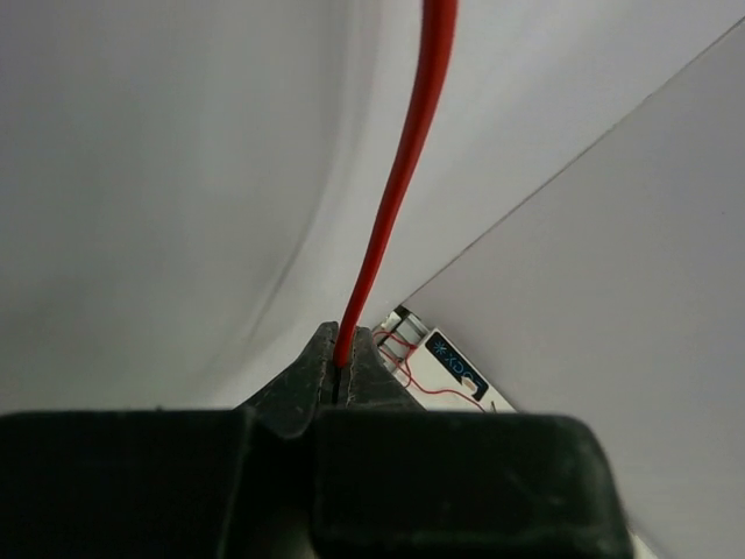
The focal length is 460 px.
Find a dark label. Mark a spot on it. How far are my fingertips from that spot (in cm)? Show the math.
Where the fingertips would meet: at (347, 335), depth ≈ 14.9 cm
Dark label: at (438, 346), depth ≈ 64.9 cm
Ahead = object depth - fingertip depth = 64.9 - 14.9 = 50.0 cm
Right of the fingertips ≈ 11.1 cm
Down from the fingertips ≈ 7.2 cm
Total distance = √(ahead² + right² + down²) = √(50.0² + 11.1² + 7.2²) = 51.7 cm
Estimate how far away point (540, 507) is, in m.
0.030
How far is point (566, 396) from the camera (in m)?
0.583
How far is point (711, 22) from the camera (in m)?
0.275
